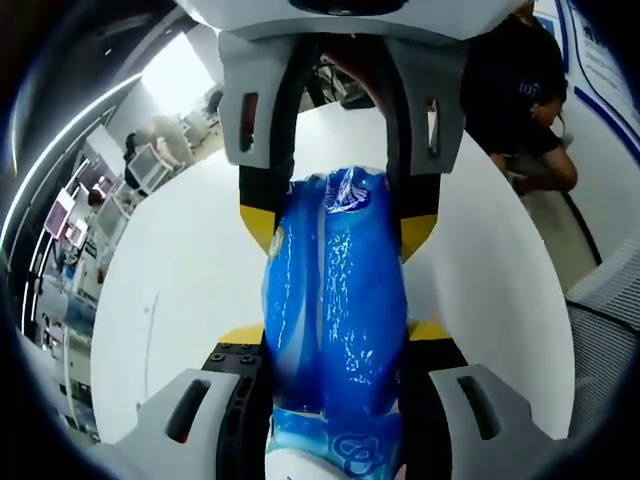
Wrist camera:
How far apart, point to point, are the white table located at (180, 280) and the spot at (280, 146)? It comes to 30.9 cm.
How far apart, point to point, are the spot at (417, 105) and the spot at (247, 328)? It comes to 12.3 cm.
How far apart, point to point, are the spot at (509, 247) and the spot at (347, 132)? It comes to 30.4 cm.
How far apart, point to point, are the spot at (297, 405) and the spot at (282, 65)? It comes to 13.6 cm.
